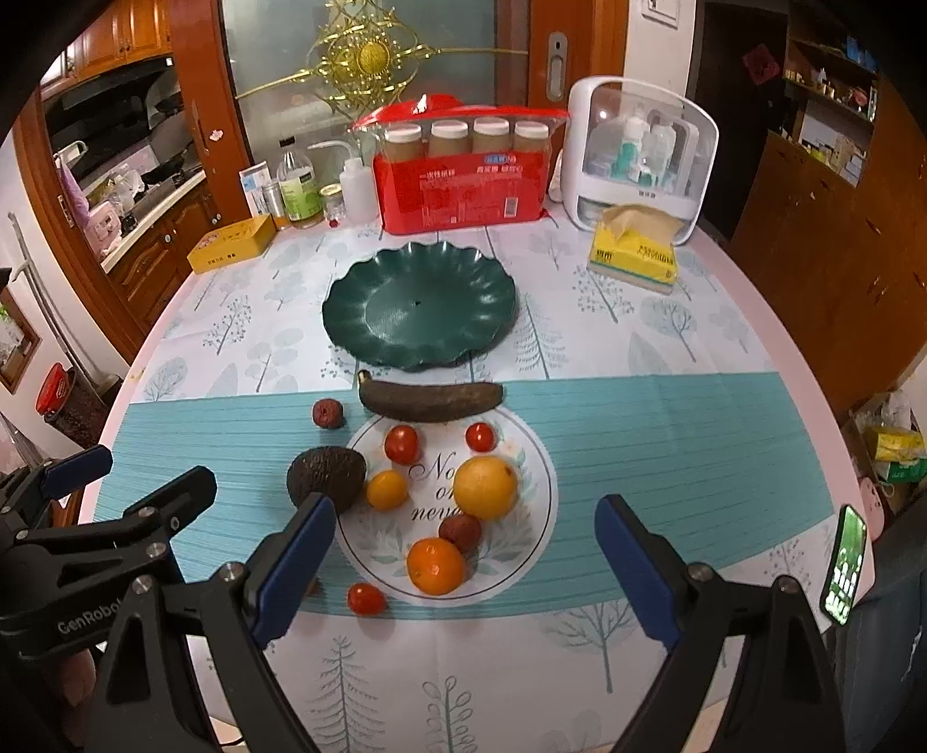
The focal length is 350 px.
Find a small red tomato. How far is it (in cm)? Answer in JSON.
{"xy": [365, 599], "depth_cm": 22.9}
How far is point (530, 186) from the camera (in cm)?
50.4
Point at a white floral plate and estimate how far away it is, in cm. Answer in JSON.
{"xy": [375, 540], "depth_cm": 27.7}
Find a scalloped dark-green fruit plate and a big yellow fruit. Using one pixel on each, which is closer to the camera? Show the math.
Scalloped dark-green fruit plate: pixel (410, 307), depth ≈ 43.2 cm
Big yellow fruit: pixel (484, 482), depth ≈ 26.0 cm
Compare the depths: 26.0 < 43.2
Closer to the camera: big yellow fruit
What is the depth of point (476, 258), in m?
0.47
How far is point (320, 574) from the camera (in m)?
0.26
